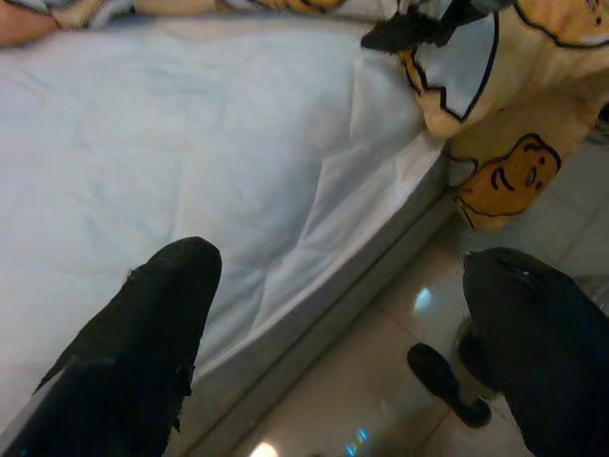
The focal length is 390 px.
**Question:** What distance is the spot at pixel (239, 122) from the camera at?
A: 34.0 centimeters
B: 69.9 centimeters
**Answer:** A

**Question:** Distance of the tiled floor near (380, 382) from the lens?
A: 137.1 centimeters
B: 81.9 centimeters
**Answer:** B

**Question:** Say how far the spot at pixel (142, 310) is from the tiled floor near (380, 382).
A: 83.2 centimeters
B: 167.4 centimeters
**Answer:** A

